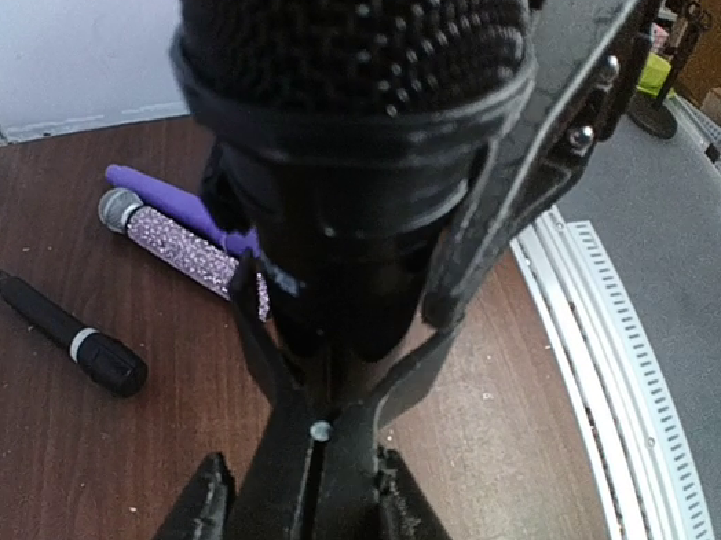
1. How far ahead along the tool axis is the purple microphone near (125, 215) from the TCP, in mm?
379 millimeters
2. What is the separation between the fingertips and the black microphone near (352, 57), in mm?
85 millimeters
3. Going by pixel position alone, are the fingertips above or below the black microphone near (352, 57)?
below
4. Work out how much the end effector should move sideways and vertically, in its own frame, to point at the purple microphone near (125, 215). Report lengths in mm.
left 188 millimeters, then down 90 millimeters
